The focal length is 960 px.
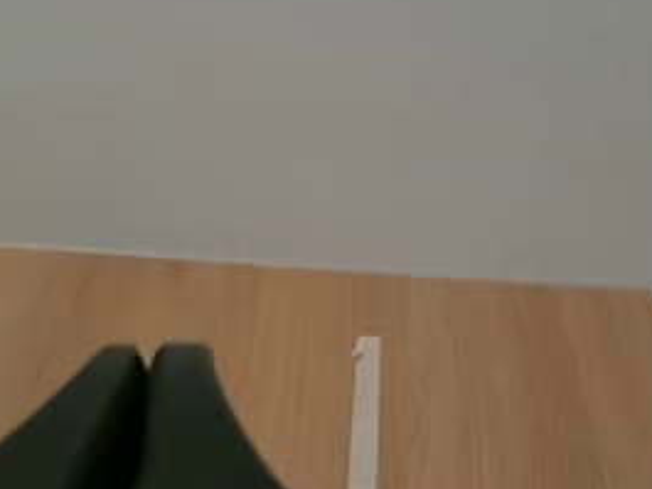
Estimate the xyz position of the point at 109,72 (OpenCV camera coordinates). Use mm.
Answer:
(-115, -91, 493)

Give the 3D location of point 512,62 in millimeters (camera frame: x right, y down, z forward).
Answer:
(93, -91, 475)

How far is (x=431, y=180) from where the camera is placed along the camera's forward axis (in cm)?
51.6

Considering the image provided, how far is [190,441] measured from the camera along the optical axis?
0.302 feet

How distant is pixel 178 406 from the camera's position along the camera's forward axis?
10.1cm

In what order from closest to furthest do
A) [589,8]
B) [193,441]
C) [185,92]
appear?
1. [193,441]
2. [589,8]
3. [185,92]

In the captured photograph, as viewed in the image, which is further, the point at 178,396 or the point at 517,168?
the point at 517,168

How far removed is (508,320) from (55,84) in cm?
27.2

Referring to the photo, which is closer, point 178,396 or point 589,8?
point 178,396

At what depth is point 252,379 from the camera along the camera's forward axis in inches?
18.50

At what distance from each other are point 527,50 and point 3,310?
0.999 ft

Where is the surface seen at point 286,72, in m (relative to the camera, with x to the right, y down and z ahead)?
(-0.020, -0.089, 0.486)

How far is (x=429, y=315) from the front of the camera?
51.7 centimetres

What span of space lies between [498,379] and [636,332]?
8.7 cm

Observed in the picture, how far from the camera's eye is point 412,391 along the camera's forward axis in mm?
468

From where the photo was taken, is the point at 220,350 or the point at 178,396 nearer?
the point at 178,396

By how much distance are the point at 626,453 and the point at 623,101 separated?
169 mm

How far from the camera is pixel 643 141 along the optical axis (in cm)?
49.4

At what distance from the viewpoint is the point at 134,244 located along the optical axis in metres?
0.554

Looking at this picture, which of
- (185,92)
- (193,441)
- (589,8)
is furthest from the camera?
(185,92)

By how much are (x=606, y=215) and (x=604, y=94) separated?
0.235ft

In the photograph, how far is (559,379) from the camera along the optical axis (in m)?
0.479

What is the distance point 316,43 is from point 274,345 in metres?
0.155
